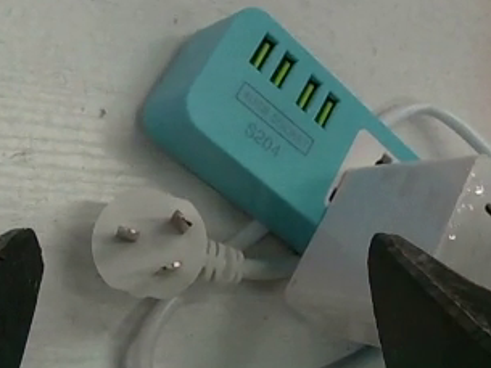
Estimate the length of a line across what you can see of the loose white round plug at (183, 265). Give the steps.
True size ~ 2.8 cm
Edges: (173, 296), (200, 215)
Apparent size = sqrt((200 - 173)**2 + (296 - 215)**2) = 85 px
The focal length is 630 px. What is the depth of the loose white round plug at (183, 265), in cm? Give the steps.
Distance from the camera = focal length * true size / apparent size = 630 * 2.8 / 85 = 20.8 cm
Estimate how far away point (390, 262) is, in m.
0.131
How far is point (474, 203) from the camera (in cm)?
17.0
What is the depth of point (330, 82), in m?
0.224
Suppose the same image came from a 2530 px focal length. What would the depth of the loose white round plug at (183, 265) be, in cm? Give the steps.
Distance from the camera = focal length * true size / apparent size = 2530 * 2.8 / 85 = 83.3 cm
